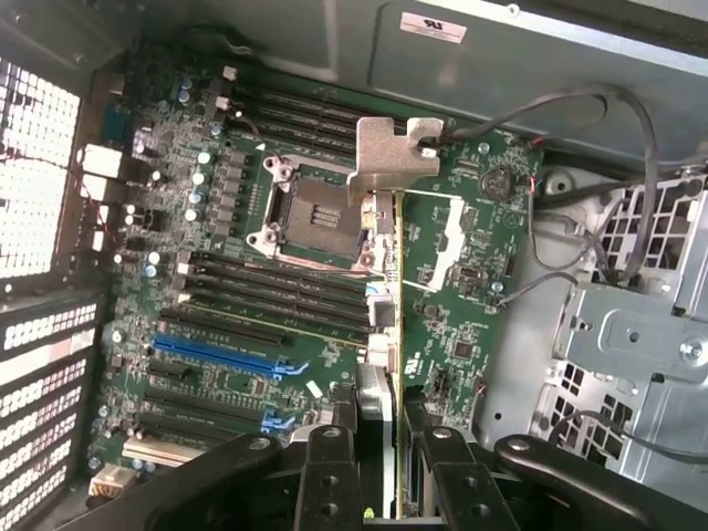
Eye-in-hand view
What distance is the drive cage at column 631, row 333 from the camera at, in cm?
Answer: 24.5cm
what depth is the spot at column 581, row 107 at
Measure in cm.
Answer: 24.4cm
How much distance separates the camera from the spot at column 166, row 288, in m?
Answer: 0.318m
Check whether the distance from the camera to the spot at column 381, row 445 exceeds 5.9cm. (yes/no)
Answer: yes
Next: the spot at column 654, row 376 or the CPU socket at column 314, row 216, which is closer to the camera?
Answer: the spot at column 654, row 376
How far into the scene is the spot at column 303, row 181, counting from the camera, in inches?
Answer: 12.2in
